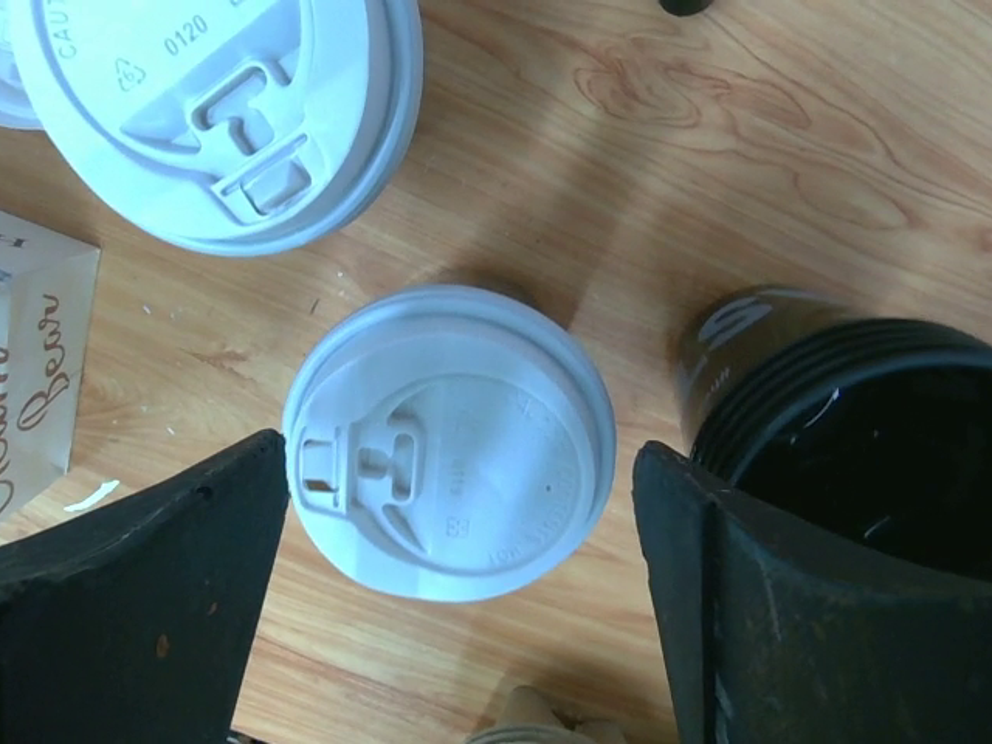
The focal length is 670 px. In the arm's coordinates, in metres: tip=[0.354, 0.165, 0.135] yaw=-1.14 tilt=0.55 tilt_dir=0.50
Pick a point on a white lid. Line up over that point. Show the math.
White lid: at (448, 425)
Where the gripper would land: (464, 420)
Gap right in the image ≈ -0.004 m
Gap up in the image ≈ -0.001 m
Image right, in the arm's axes = (cos(yaw), sin(yaw)) = (cos(-1.14), sin(-1.14)) = (0.418, -0.909)
Image up, in the arm's axes = (-sin(yaw), cos(yaw)) = (0.909, 0.418)
Move = gap right * image right + gap up * image up = -0.004 * (0.418, -0.909) + (-0.001) * (0.909, 0.418) = (-0.003, 0.003) m
New position = tip + move = (0.354, 0.165) + (-0.003, 0.003) = (0.351, 0.168) m
Distance to move = sqrt((-0.003)^2 + 0.003^2) = 0.004 m
Already lined up (within 0.02 m)? 0.004 < 0.02, so yes
